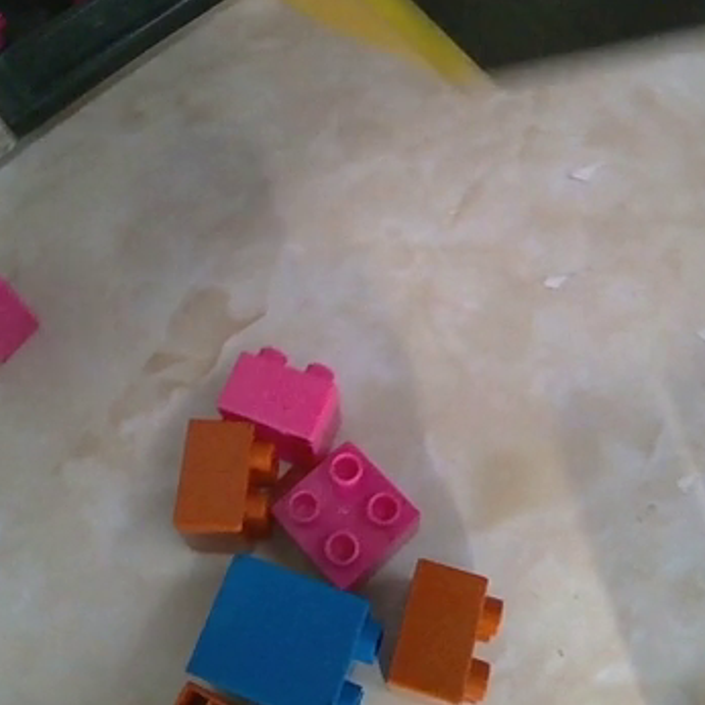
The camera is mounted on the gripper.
If you numbered the magenta brick seen at 343,514 and the orange-brown brick seen at 231,469 from right to left, which would get number 1: the orange-brown brick seen at 231,469 or the magenta brick seen at 343,514?
A. the magenta brick
B. the orange-brown brick
Answer:
A
Name the side of the magenta brick seen at 343,514 where the orange-brown brick seen at 231,469 is, right or left.
A. left
B. right
Answer:
A
